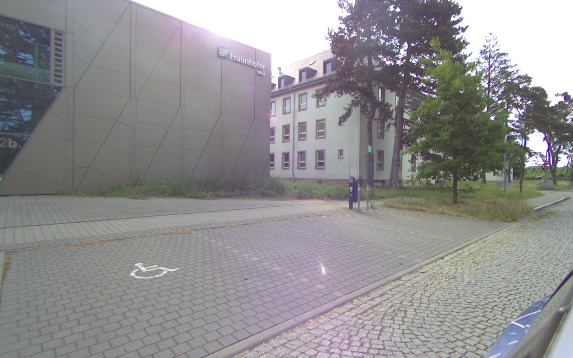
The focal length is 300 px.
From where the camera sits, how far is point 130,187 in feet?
48.6

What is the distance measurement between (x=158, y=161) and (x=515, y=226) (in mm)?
16422

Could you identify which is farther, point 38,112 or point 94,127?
point 94,127

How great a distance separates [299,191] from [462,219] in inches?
313

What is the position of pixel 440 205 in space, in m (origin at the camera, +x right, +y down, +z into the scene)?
(7.07, 1.30, 13.28)

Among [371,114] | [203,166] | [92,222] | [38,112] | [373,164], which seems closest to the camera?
[92,222]

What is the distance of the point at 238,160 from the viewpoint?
2035 cm

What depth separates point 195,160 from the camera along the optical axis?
18307 mm

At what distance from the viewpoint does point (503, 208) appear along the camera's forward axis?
11.8 metres

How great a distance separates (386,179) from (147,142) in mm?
26218

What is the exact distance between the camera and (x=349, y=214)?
1119cm

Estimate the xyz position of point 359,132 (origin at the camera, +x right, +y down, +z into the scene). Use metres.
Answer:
(7.81, -4.19, 30.22)

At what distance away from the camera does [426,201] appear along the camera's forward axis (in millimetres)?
15655

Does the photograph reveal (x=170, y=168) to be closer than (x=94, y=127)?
No

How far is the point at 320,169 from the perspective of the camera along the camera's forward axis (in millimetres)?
34000

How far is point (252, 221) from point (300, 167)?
2778 centimetres

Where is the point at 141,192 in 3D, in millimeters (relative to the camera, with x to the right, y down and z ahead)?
(-6703, 758, 14048)

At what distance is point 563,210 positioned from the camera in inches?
544

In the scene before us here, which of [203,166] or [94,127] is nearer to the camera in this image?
[94,127]

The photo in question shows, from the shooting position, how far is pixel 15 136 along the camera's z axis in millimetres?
12779

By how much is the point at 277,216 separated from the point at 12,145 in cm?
1198

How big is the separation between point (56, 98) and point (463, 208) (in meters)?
18.7

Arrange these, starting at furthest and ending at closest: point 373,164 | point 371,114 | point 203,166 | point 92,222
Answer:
point 373,164 → point 371,114 → point 203,166 → point 92,222
